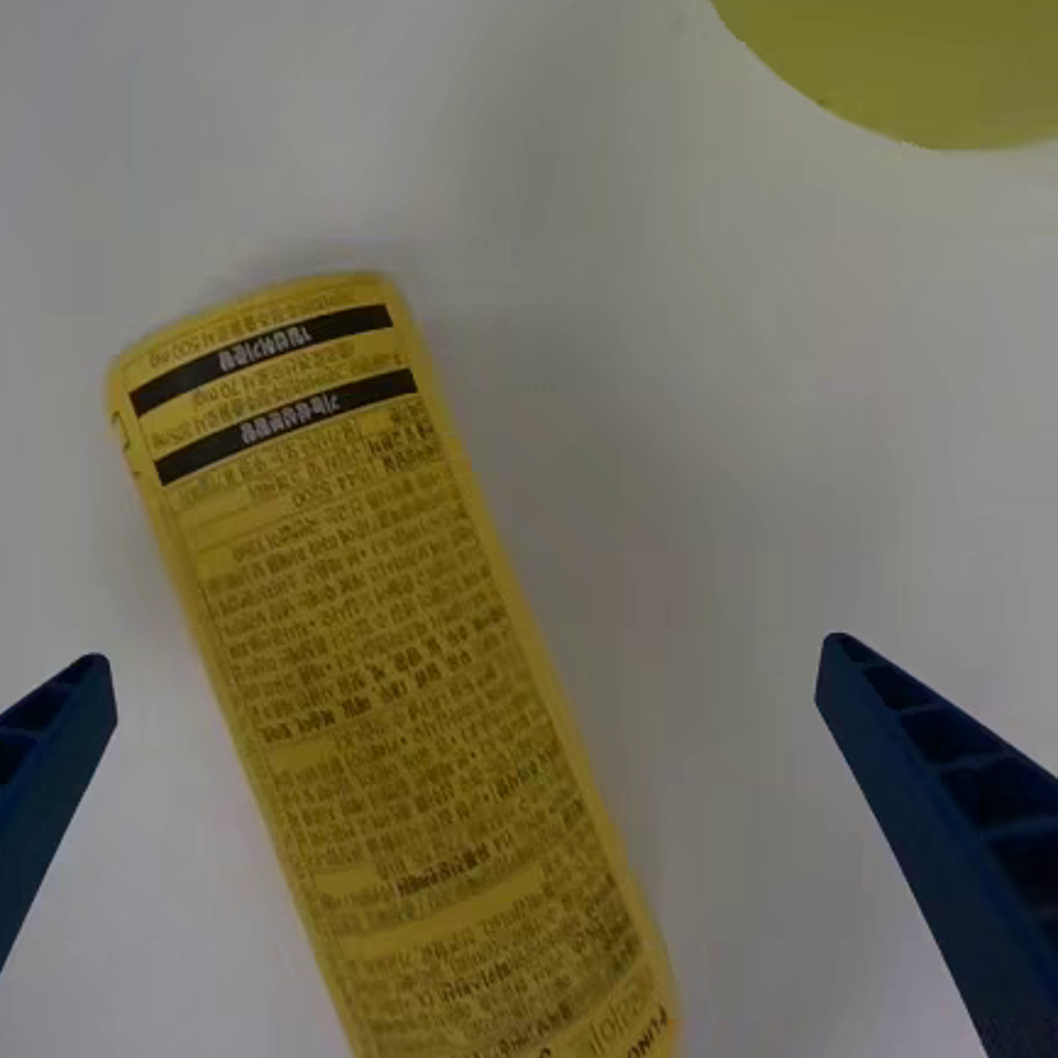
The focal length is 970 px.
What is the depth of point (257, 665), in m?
0.168
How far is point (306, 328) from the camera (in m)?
0.172
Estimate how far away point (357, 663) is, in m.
0.164
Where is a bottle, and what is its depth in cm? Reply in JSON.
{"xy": [372, 709], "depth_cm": 16.4}
